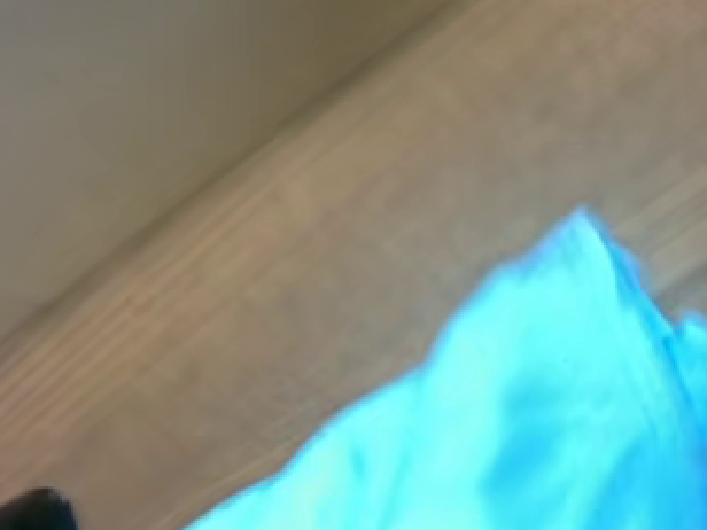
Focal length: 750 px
Estimate how far from the lens the spot at column 634, row 239 is.
Answer: 29.5cm.
Find the distance between the spot at column 430, row 65 and the camera.
Answer: 35.1cm.
Need to know the nearer one: the spot at column 588, row 56 or the spot at column 70, row 58.
Answer: The spot at column 70, row 58.
What's the camera depth reading for the spot at column 47, row 150?
Answer: 30.6cm.
What is the distance between the spot at column 604, row 219 and the spot at column 568, row 118, measured point to point?
Answer: 4.9cm.
What's the camera depth reading for the spot at column 604, row 219?
Answer: 30.2cm.
